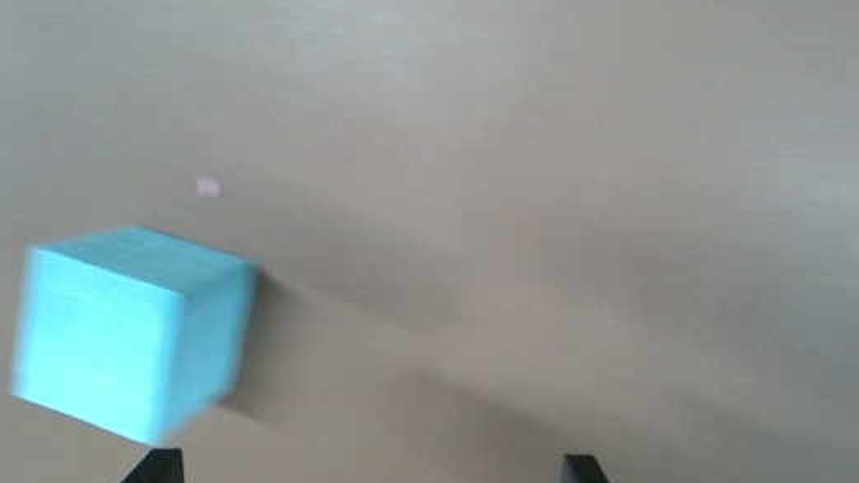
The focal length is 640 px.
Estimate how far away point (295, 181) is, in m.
0.267
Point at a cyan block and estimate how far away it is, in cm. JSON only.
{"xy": [134, 315], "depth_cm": 22.7}
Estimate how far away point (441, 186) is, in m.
0.255
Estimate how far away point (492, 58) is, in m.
0.242
